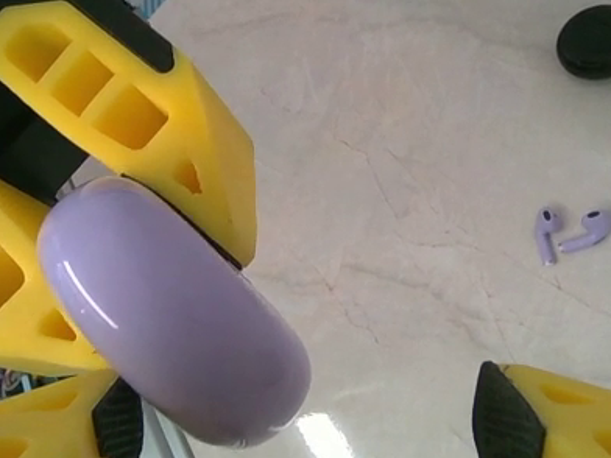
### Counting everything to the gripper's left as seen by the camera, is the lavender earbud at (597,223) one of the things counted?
No.

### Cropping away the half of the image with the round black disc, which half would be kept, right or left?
Left.

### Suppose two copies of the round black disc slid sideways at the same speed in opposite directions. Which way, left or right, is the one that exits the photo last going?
Left.

